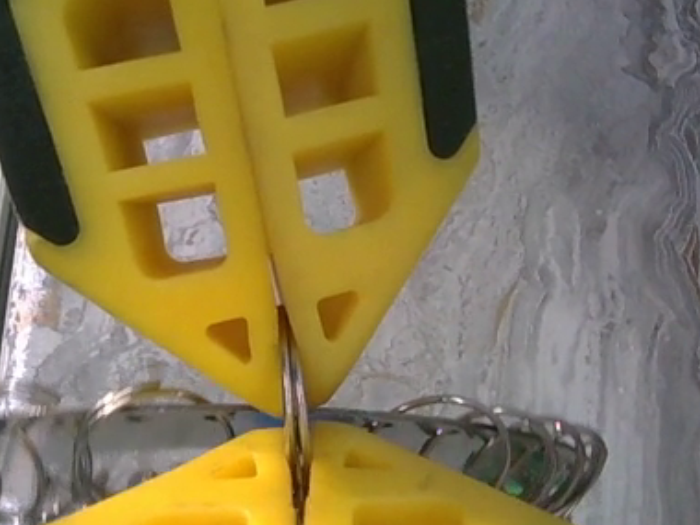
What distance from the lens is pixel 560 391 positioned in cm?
26.6

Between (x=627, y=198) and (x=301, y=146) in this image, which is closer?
(x=301, y=146)

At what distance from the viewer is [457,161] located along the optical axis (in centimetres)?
8.3

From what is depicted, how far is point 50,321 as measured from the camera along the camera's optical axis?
25.0cm

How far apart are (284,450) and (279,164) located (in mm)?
33

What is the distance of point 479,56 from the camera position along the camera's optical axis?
0.31 m

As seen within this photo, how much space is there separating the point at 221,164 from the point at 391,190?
0.02m

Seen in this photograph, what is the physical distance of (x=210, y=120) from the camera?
74 millimetres

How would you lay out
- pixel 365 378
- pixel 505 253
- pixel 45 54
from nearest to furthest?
pixel 45 54, pixel 365 378, pixel 505 253

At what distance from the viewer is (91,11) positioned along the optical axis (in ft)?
0.23

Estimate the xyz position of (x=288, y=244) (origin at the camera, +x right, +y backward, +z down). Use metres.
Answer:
(-0.007, -0.081, -0.002)

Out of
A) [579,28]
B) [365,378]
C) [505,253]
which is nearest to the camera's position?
[365,378]

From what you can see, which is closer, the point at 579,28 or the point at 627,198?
the point at 627,198

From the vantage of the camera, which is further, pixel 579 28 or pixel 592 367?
pixel 579 28

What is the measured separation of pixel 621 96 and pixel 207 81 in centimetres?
28.0

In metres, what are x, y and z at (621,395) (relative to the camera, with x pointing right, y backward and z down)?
(0.096, -0.268, 0.046)

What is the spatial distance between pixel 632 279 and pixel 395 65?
233mm

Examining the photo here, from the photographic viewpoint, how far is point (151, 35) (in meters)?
0.08

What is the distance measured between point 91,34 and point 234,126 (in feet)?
0.06

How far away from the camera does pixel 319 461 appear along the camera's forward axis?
83 mm

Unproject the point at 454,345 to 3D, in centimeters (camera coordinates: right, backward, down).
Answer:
(3.7, -26.7, 2.9)

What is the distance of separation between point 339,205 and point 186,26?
20.5 cm

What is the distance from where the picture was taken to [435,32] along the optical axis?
3.01 inches
